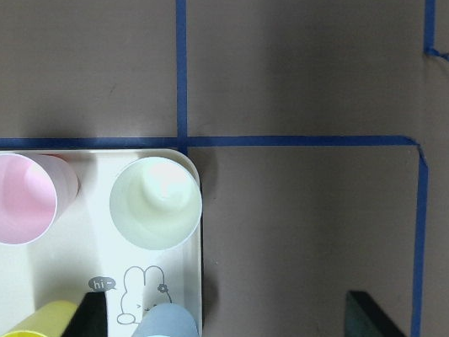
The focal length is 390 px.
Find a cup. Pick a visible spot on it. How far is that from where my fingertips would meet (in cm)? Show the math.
Where the fingertips would meet: pixel (229, 299), depth ≈ 16.0 cm
Cup: pixel (18, 195), depth ≈ 37.0 cm
Ahead = object depth - fingertip depth = 37.0 - 16.0 = 21.0 cm
Right of the fingertips ≈ -18.4 cm
Down from the fingertips ≈ -2.3 cm
Distance = √(ahead² + right² + down²) = √(21.0² + (-18.4)² + (-2.3)²) = 28.0 cm
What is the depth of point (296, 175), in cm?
38.9
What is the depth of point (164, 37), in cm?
37.9
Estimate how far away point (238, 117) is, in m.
0.39
